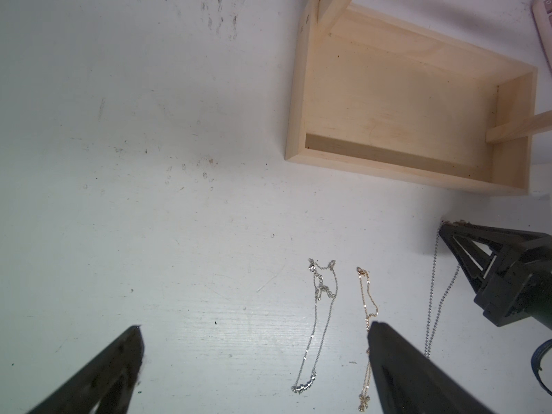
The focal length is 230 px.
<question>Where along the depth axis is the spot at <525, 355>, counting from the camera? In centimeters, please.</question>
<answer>Looks like 36 cm.</answer>
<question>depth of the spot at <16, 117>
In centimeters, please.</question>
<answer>The camera is 18 cm from the spot at <16, 117>.</answer>
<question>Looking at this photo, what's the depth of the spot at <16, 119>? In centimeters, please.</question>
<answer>That's 18 cm.</answer>
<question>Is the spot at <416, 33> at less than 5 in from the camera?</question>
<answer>no</answer>
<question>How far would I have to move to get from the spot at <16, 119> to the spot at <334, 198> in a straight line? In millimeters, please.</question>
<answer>roughly 310 mm</answer>
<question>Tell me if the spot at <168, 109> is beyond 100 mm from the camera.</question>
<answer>yes</answer>
